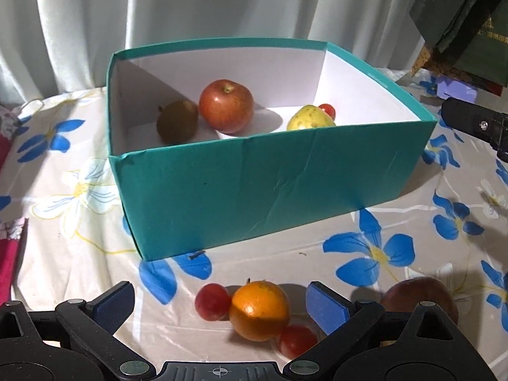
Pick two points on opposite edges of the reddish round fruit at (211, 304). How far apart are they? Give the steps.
True span ≈ 2.7 cm
Endpoints: (208, 321), (216, 283)
Span in pixels = √((216 - 208)² + (321 - 283)²) = 39 px
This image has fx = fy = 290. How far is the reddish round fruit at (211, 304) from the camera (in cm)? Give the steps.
Depth = focal length × true span / span in pixels = 290 × 2.7 / 39 = 20.1 cm
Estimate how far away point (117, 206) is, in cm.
26.8
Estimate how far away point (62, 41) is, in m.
0.342
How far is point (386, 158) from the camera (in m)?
0.218
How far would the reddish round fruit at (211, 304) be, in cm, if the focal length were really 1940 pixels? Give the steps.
Depth = focal length × true span / span in pixels = 1940 × 2.7 / 39 = 134.3 cm
